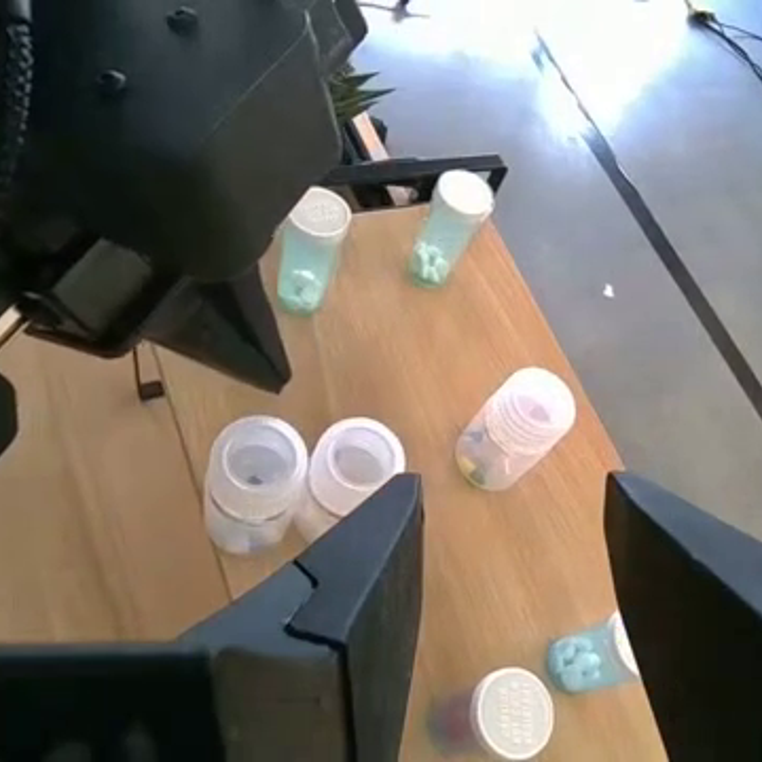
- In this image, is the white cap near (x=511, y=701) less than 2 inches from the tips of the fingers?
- no
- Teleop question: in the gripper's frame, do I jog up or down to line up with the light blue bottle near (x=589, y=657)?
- down
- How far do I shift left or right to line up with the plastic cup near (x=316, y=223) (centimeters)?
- 7 centimeters left
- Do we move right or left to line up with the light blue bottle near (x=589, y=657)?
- right
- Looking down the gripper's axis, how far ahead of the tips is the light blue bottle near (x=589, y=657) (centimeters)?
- 13 centimeters
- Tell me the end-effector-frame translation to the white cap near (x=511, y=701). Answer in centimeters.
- 1 centimeter right, 11 centimeters down, 7 centimeters forward
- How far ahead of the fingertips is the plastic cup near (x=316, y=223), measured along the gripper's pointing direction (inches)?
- 7 inches
